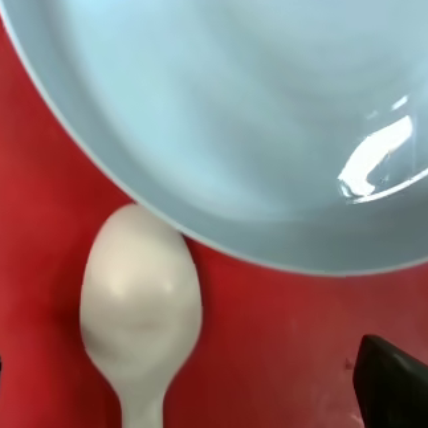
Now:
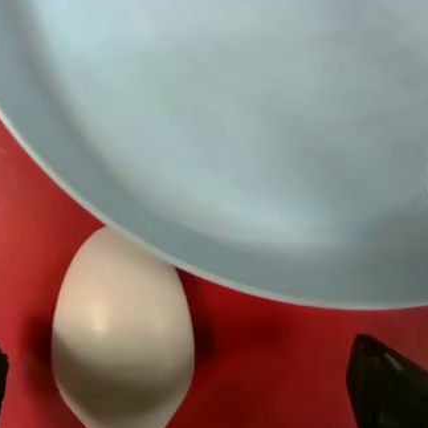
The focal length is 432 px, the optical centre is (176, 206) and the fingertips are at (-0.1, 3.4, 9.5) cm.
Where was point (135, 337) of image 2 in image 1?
[151, 299]
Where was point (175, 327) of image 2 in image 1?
[185, 292]
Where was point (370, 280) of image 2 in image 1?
[322, 250]
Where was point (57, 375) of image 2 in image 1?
[84, 336]
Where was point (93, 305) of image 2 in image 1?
[115, 274]
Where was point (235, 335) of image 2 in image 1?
[233, 297]
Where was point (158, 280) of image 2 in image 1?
[171, 251]
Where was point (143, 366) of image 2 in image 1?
[157, 323]
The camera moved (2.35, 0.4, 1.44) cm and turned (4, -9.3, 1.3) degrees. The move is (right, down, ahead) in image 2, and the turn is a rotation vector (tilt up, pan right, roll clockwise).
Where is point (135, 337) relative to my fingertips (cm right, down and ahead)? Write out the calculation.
In image 1: (151, 299)
Lens distortion: small
With the camera's turn undone = (151, 299) rotated by (-4, 9.3, -1.3) degrees = (224, 331)
Shift in x = 224 − 135 = 89 px
Pixels from centre = 224 − 176 = 48 px
Depth = (focal length × move right − pixels from centre × move ahead) ÷ shift = (432 × 2.35 − 48 × 1.44) ÷ 89 = (1015.2 − 69.12) ÷ 89 = 946.08 ÷ 89 = 10.6 cm
Right of the camera = (x − centre x) × depth ÷ focal length = (135 − 176) × 10.6 ÷ 432 = -1.0 cm
Down from the camera = (y − centre y) × depth ÷ focal length = (337 − 206) × 10.6 ÷ 432 = 3.2 cm
From the fingertips = (right, down, depth) − fingertips = (-1.0, 3.2, 10.6) − (-0.1, 3.4, 9.5) = (-0.9, -0.2, 1.1) cm
Between the fingers? maybe
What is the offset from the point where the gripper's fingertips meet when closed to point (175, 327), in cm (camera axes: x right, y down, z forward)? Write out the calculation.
In image 1: (185, 292)
Lens distortion: small
With the camera's turn undone = (185, 292) rotated by (-4, 9.3, -1.3) degrees = (259, 325)
Shift in x = 259 − 175 = 84 px
Pixels from centre = 259 − 176 = 83 px
Depth = (focal length × move right − pixels from centre × move ahead) ÷ shift = (432 × 2.35 − 83 × 1.44) ÷ 84 = (1015.2 − 119.52) ÷ 84 = 895.68 ÷ 84 = 10.7 cm
Right of the camera = (x − centre x) × depth ÷ focal length = (175 − 176) × 10.7 ÷ 432 = 0.0 cm
Down from the camera = (y − centre y) × depth ÷ focal length = (327 − 206) × 10.7 ÷ 432 = 3.0 cm
From the fingertips = (right, down, depth) − fingertips = (0.0, 3.0, 10.7) − (-0.1, 3.4, 9.5) = (0.1, -0.4, 1.2) cm
Between the fingers? maybe
